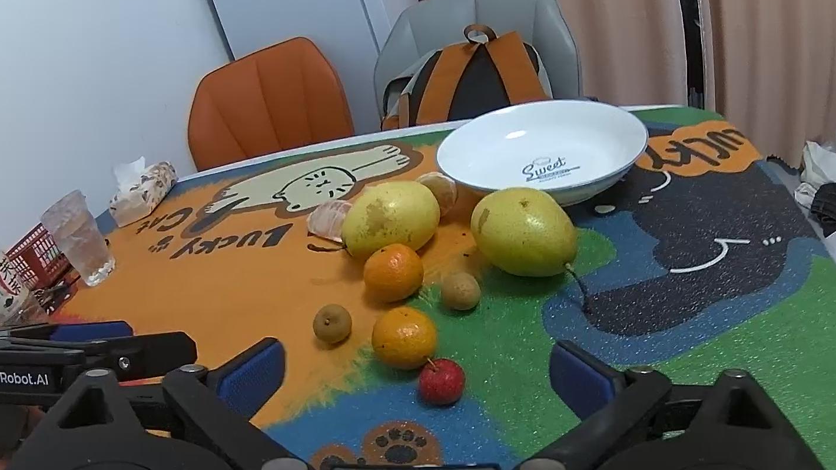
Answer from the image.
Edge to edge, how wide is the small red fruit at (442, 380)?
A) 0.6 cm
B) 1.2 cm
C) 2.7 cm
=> C)
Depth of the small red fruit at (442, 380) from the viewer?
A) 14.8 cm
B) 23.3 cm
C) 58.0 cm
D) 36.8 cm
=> B)
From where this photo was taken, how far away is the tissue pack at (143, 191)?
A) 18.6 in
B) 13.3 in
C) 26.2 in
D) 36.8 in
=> C)
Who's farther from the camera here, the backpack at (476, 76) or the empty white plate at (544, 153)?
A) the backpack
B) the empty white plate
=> A)
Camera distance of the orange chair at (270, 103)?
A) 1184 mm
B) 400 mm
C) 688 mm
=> A)
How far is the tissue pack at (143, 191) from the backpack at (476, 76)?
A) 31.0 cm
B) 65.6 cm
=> B)
